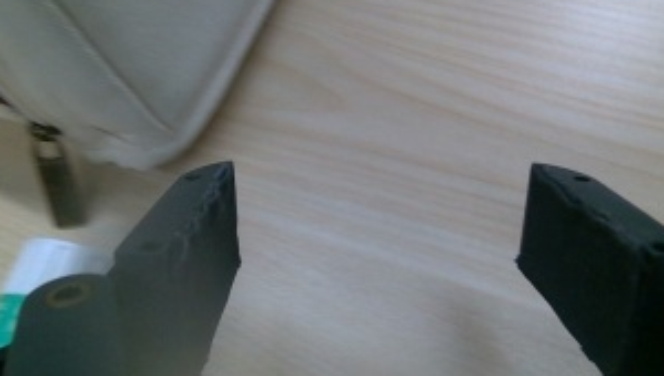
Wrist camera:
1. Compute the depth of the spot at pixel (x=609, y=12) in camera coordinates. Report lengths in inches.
Around 7 inches.
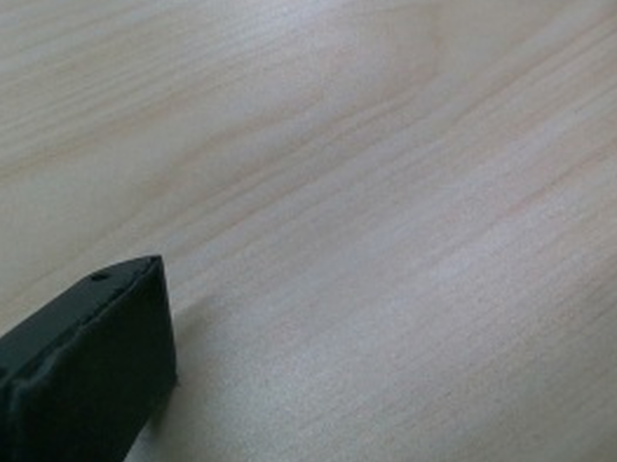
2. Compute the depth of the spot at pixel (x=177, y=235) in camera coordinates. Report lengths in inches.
Around 5 inches.
